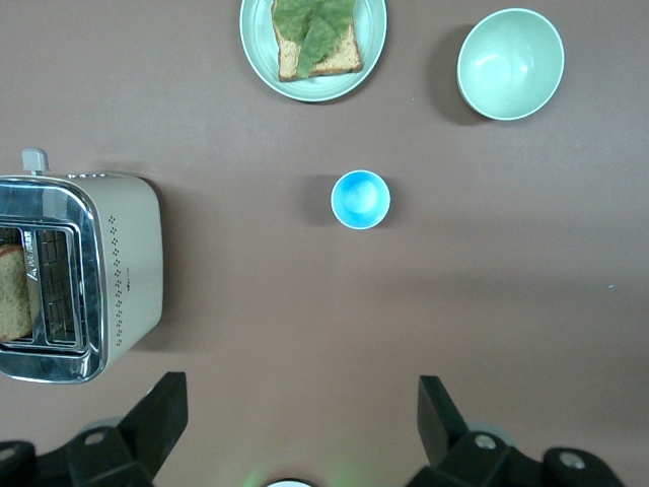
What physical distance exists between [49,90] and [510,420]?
899mm

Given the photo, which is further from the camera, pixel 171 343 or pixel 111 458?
pixel 171 343

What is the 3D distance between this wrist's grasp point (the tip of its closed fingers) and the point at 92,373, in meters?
0.427

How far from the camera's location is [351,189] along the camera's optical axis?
58.4 cm

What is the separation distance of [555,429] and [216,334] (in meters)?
0.596

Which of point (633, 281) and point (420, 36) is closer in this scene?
point (420, 36)

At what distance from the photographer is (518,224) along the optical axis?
0.595 metres

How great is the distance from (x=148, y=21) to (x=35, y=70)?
0.184 meters

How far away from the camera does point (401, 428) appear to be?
67.4cm

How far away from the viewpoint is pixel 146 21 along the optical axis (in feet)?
1.816

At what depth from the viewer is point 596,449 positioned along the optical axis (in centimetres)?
66.9

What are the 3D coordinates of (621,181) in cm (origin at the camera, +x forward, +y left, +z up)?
(57.6, -43.4, 9.9)

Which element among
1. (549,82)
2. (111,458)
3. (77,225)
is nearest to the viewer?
(111,458)

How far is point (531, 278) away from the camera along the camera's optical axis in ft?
2.005

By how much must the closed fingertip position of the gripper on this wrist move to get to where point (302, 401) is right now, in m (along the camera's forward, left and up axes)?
(0.506, 0.032, -0.200)

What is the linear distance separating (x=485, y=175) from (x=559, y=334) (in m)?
0.288

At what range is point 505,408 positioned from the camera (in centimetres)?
65.9

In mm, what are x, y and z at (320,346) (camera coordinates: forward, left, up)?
(647, 11, -162)

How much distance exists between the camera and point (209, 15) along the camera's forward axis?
1.803ft

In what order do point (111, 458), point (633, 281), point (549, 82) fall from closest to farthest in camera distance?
point (111, 458), point (549, 82), point (633, 281)

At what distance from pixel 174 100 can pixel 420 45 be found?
36.2cm

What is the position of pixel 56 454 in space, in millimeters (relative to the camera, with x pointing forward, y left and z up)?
(106, 74, -56)

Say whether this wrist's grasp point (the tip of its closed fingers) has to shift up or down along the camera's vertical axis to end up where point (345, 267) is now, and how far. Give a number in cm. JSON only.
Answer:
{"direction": "up", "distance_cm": 3.2}

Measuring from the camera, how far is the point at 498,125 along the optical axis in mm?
566

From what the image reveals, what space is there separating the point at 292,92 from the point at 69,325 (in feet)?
1.379

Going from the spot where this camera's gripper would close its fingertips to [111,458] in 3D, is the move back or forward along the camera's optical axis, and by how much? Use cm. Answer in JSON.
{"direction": "back", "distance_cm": 7.0}

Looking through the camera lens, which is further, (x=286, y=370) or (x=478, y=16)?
(x=286, y=370)
